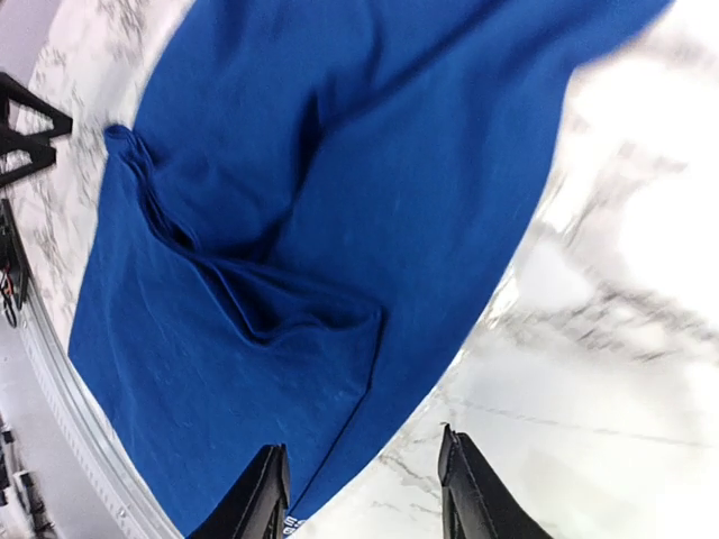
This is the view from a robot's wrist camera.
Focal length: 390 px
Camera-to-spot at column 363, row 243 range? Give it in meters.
0.139 meters, roughly.
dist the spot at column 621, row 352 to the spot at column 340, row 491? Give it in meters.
About 0.134 meters.
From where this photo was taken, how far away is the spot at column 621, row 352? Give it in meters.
About 0.107 meters from the camera.
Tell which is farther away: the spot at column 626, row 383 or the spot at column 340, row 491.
The spot at column 340, row 491, I'd say.
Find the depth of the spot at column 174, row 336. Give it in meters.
0.174 meters or so.
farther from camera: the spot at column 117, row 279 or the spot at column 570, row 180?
I think the spot at column 117, row 279.
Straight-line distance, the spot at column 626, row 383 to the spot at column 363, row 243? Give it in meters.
About 0.108 meters, straight-line.
